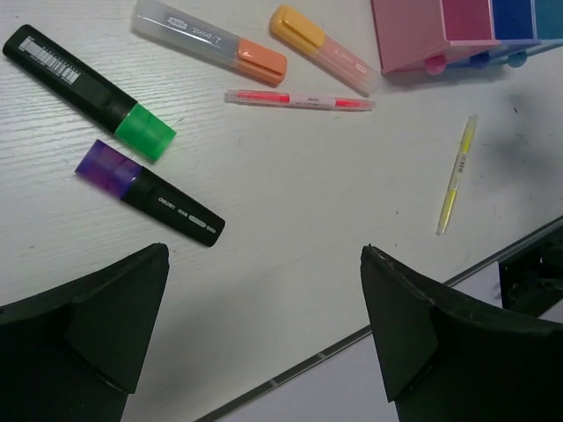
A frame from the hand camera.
Please estimate the real-world length of the purple marker at <104, 167>, taking its longest visible dimension. (in millimetres) Use a full sentence.
Answer:
At full length, the purple marker at <104, 167> measures close to 103 millimeters.
The purple marker at <104, 167>: how wide, in millimetres? Use a full sentence.
Answer:
A grasp on the purple marker at <104, 167> requires a jaw opening of about 25 millimeters.
What distance is the orange-capped highlighter at <159, 21> from the camera at, in millimetres? Use a full sentence.
Answer:
The picture puts the orange-capped highlighter at <159, 21> at a depth of 233 millimeters.
What's the distance to the black-green marker at <40, 56> from the camera position, in millimetres? Use a full sentence.
Answer:
Measured from the camera, the black-green marker at <40, 56> is 203 millimeters away.
